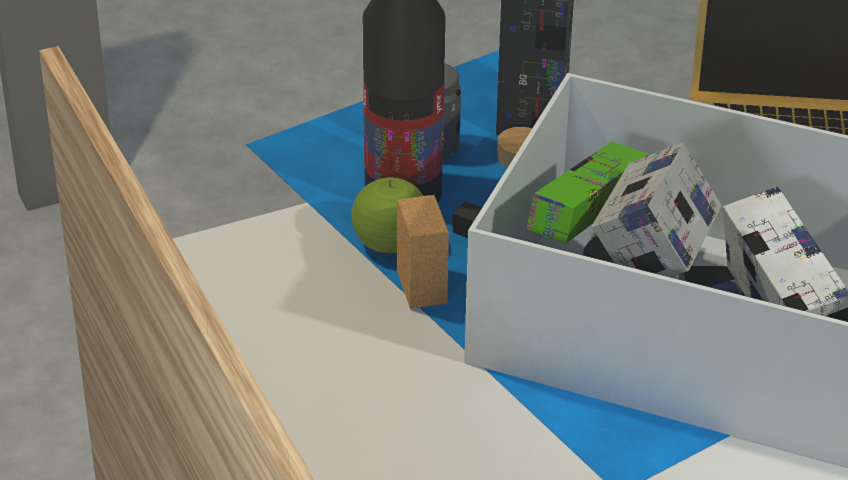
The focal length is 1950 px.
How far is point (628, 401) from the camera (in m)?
1.934
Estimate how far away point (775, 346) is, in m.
1.823
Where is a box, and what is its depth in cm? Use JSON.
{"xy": [658, 213], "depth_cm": 184.6}
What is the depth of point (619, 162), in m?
2.013
